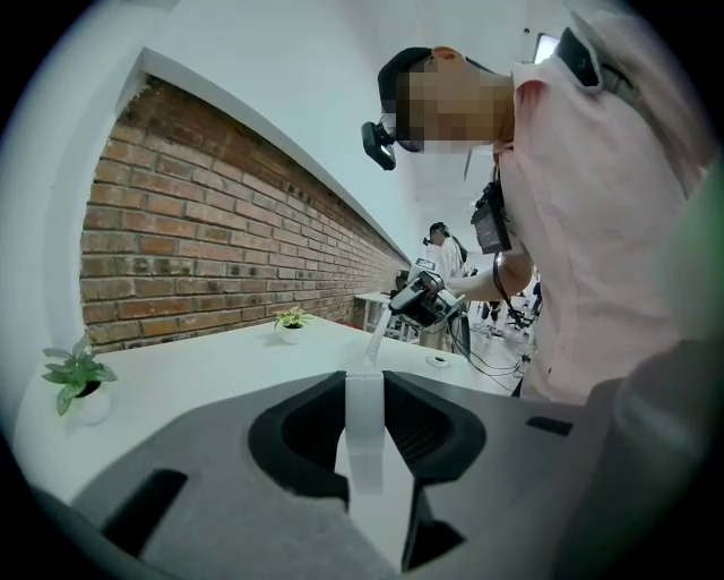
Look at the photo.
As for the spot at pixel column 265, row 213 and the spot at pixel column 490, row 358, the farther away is the spot at pixel column 490, row 358.
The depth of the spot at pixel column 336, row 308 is four feet.
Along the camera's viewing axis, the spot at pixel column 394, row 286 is ten feet out.
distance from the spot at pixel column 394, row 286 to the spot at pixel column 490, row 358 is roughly seven feet
